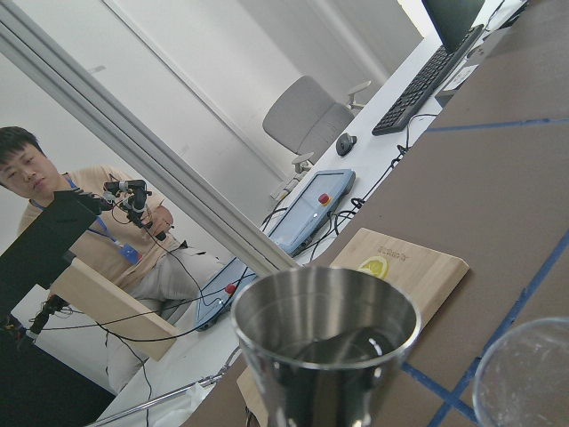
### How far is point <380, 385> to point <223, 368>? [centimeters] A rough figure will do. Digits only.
80

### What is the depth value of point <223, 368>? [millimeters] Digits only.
957

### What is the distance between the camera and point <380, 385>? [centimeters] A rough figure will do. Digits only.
22

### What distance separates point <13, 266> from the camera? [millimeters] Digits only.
1139

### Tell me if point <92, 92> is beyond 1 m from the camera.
no

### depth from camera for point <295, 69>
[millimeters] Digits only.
2759

